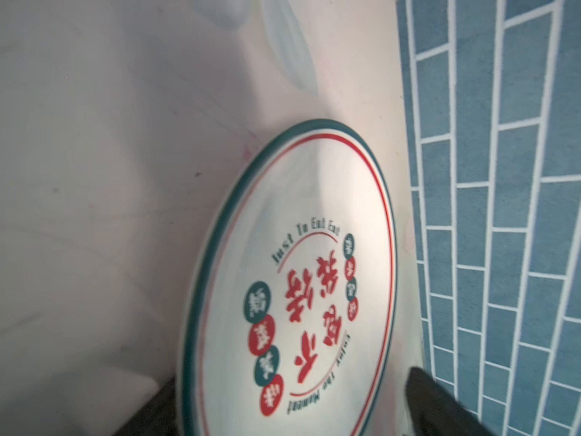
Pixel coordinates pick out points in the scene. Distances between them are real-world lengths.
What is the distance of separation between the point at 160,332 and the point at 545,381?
1.848 ft

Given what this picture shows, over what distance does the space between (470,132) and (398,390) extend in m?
0.33

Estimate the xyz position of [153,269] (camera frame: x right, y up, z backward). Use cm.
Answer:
(-4.8, -1.7, -8.6)

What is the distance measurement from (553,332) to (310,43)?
0.47 metres

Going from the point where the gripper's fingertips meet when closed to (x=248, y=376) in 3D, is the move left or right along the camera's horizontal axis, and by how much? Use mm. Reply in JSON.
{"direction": "left", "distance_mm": 22}

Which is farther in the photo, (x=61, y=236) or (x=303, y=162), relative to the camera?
(x=303, y=162)

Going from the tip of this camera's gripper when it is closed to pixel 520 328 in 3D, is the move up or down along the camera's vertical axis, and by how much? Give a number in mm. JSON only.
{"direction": "down", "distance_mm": 100}

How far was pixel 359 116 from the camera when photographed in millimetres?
218

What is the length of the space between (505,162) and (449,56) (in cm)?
13.3

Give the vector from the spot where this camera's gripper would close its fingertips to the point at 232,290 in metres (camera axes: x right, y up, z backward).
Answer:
(-0.026, 0.030, -0.010)

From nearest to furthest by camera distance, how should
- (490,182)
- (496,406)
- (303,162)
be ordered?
(303,162), (490,182), (496,406)

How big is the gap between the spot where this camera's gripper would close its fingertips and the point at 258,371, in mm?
34

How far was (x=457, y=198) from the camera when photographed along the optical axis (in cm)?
33.5

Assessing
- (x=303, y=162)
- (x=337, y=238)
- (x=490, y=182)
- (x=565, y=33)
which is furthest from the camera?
(x=490, y=182)

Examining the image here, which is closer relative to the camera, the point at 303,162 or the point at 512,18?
the point at 303,162

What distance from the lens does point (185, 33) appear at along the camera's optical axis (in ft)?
0.32

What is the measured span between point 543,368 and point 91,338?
0.56 m

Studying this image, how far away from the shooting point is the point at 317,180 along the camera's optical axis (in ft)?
0.48

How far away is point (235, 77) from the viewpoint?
0.12 metres

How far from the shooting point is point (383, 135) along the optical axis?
25.8 centimetres

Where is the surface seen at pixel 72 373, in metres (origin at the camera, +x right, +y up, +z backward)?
(-0.063, -0.042, -0.069)

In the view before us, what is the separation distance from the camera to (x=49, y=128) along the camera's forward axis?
0.228 feet

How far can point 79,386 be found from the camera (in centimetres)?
7.0

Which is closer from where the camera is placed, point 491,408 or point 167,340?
point 167,340

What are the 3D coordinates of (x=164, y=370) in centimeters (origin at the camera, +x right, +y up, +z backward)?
(-4.6, -5.3, -8.8)

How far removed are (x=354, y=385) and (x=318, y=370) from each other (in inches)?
2.09

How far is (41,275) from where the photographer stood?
0.217 feet
